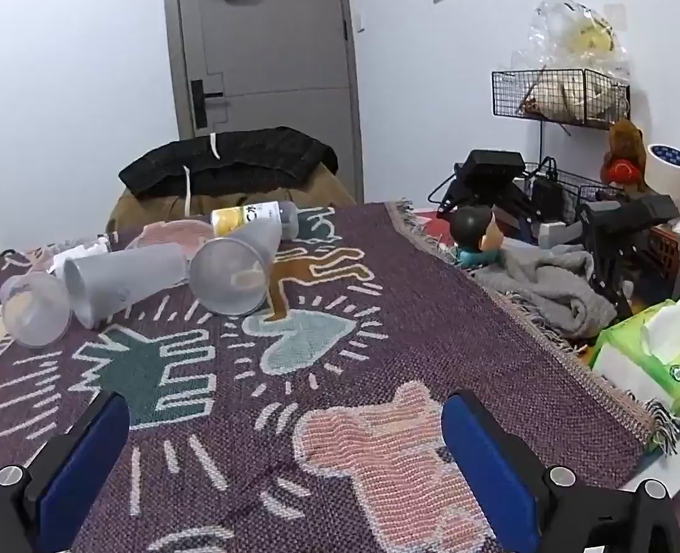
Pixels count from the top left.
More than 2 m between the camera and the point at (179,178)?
No
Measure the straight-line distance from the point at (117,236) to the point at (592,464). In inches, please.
Roughly 27.5 in
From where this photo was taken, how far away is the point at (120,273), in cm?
Roughly 41.9 cm
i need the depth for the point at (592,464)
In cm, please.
Roughly 20.1 cm
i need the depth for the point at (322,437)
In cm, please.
Roughly 24.9 cm
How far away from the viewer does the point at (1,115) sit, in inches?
Roughly 49.3 in
